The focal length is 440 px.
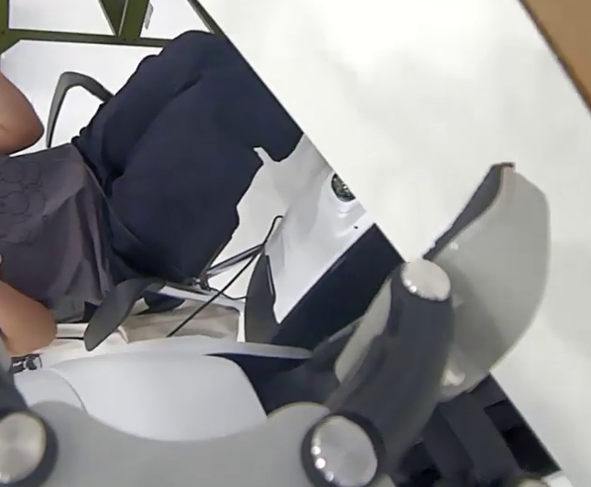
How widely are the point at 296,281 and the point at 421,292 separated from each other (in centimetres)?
73.0

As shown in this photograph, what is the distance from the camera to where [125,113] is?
2.292ft

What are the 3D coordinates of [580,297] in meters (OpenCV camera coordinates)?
(0.125, 0.023, 0.225)

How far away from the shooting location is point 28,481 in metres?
0.054

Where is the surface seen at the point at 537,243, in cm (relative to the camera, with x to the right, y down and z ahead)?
(4.7, -0.1, 9.7)

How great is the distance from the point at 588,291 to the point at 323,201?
0.552 m

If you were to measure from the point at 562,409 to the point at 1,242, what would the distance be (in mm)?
736

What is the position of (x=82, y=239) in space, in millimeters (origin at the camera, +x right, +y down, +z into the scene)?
(-379, 0, 733)

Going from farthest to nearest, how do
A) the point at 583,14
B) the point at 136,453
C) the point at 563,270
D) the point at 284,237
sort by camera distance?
the point at 284,237
the point at 563,270
the point at 583,14
the point at 136,453

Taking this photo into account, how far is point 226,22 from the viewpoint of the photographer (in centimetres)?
38.6

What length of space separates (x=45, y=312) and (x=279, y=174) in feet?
1.694

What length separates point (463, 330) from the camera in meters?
0.092

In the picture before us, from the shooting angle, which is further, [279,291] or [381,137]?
[279,291]

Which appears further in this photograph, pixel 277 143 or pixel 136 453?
pixel 277 143

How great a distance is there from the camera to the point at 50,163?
731 mm

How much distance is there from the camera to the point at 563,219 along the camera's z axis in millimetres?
221

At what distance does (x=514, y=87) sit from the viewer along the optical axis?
0.219 meters

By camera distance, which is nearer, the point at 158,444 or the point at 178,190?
the point at 158,444

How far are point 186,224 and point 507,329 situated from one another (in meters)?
0.661

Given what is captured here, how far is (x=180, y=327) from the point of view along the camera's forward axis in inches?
38.35

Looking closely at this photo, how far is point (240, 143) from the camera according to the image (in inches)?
26.41

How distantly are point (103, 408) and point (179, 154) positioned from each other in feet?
1.366

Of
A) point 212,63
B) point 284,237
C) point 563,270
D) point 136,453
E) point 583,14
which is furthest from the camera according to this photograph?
point 284,237
